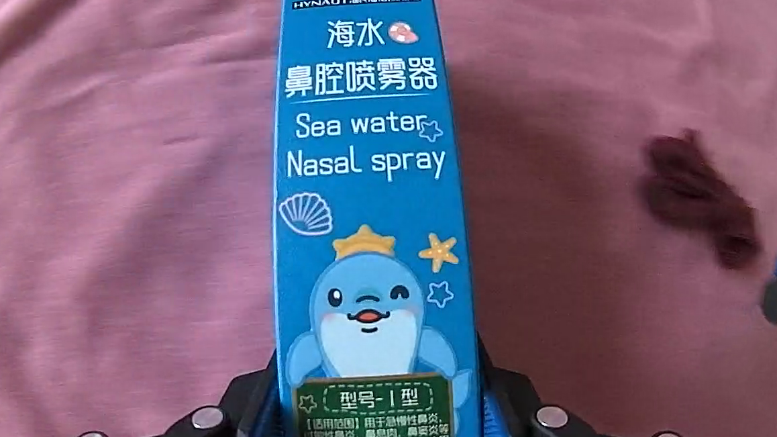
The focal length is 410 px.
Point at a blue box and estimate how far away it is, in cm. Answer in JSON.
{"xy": [372, 272], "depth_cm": 8.9}
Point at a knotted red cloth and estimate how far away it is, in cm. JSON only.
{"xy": [685, 193], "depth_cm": 15.0}
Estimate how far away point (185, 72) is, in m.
0.138
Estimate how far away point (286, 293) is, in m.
0.088
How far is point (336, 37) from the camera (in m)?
0.099
